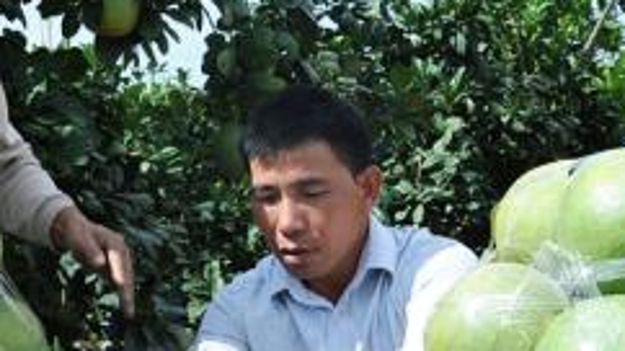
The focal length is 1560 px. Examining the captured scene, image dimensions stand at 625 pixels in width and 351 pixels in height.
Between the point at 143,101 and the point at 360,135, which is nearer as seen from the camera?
the point at 360,135

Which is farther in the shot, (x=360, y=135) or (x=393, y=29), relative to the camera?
(x=393, y=29)

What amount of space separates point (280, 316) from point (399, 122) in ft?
5.82

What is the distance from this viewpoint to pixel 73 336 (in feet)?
12.5

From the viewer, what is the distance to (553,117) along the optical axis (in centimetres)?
585

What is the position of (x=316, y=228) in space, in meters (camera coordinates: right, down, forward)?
(0.01, 0.09, 2.64)

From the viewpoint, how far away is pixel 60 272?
3844 millimetres

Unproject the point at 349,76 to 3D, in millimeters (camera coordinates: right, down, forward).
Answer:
(101, -269, 4252)

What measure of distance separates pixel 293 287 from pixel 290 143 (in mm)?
279

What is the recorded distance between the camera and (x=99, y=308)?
4.03 meters

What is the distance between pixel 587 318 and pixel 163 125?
4130mm

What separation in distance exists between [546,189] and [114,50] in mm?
1779

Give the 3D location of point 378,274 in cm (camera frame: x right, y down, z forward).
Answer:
(12, 18, 275)

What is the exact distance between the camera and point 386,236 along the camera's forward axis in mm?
2787

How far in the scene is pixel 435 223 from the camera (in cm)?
570

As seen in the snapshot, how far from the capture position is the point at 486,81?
5.57 metres

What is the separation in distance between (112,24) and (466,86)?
240 cm

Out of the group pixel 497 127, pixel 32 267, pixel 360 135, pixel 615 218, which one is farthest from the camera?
pixel 497 127

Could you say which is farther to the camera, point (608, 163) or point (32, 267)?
point (32, 267)

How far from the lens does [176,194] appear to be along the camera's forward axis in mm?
4605

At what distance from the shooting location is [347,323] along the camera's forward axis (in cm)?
273

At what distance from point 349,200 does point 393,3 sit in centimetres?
330

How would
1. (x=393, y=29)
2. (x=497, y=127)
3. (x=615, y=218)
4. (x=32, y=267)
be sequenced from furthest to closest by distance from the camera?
(x=497, y=127)
(x=393, y=29)
(x=32, y=267)
(x=615, y=218)
